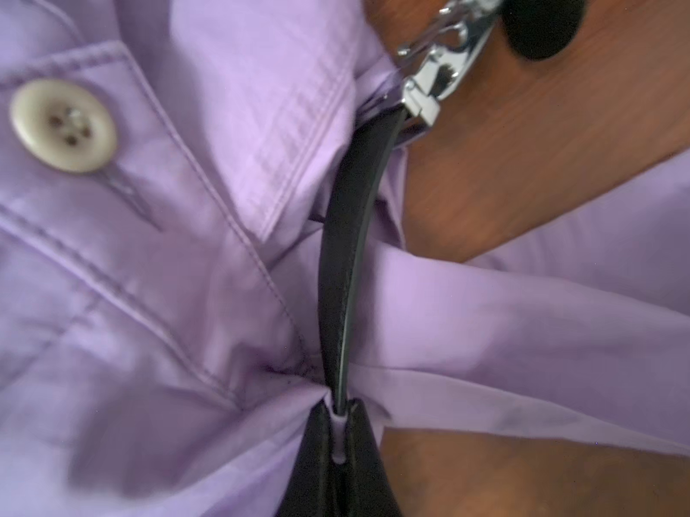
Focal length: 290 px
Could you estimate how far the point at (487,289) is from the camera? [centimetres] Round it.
13 centimetres
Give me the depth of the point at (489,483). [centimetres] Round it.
14 centimetres
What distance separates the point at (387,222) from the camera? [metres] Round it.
0.13 metres
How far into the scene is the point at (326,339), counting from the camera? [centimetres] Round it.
9 centimetres
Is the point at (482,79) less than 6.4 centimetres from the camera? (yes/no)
no
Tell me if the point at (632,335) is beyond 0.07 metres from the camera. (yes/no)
yes
